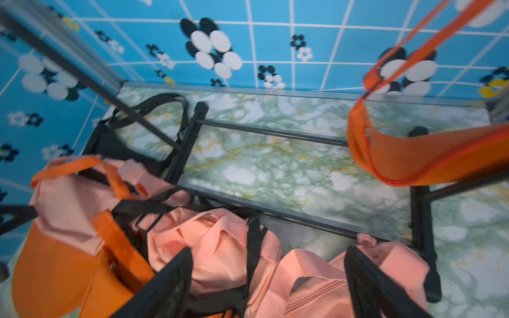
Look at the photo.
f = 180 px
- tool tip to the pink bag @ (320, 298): 26.6 cm
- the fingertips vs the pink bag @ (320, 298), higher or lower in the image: higher
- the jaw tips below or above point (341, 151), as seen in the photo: below
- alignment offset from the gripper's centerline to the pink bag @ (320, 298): right by 8.9 cm; down by 23.1 cm
